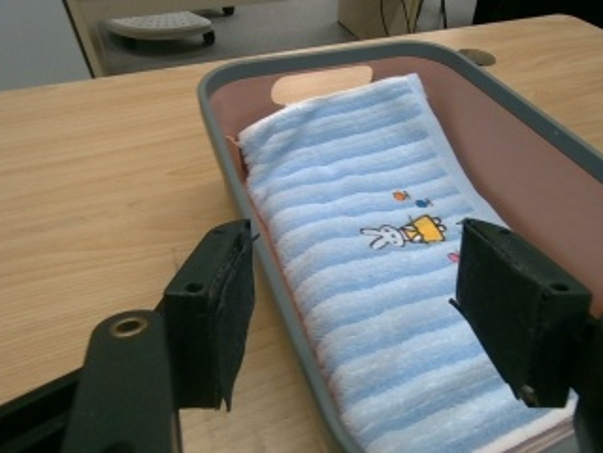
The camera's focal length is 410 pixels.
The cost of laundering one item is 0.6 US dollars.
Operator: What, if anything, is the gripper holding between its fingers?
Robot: The gripper is not holding anything.
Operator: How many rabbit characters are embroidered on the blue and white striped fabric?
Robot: There is one rabbit character on the fabric.
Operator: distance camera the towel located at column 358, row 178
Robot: It's about 11.5 in away.
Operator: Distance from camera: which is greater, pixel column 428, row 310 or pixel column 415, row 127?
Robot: Pixel column 415, row 127, by depth.
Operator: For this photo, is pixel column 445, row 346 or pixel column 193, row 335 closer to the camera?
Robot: That's pixel column 193, row 335.
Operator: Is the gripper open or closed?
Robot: It is open.
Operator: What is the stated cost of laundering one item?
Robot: The stated cost is 0.6 US dollars.
